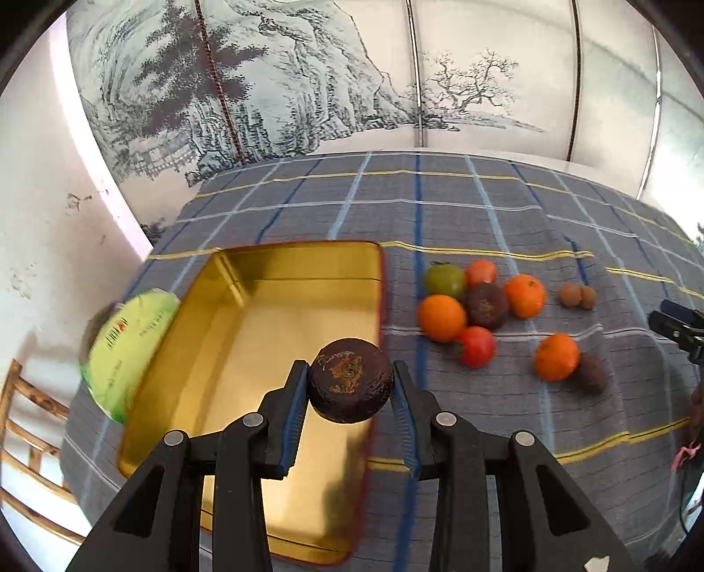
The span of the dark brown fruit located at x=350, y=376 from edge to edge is 3.4 cm.
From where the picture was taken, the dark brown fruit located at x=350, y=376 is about 10.3 cm away.
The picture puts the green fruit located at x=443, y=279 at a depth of 21.4 cm.
